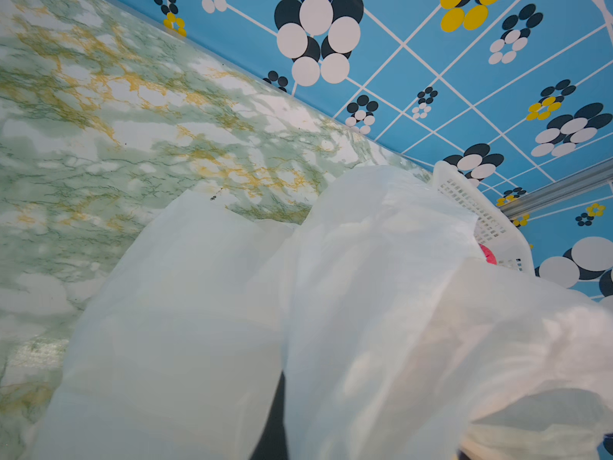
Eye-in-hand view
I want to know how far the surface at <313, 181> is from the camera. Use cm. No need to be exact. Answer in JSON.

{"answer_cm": 44}

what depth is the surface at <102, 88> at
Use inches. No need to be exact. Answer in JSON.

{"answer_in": 12}

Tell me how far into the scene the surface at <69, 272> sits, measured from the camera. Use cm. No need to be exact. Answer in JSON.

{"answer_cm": 25}

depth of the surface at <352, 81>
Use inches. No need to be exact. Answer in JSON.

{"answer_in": 19}

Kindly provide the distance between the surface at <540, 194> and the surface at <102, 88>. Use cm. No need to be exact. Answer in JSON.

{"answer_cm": 99}

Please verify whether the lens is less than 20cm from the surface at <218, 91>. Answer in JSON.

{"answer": false}

